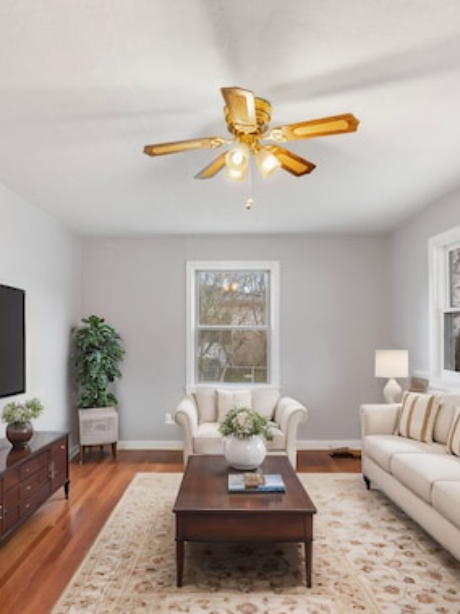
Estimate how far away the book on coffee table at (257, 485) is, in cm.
323.0
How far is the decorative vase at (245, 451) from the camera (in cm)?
367.2
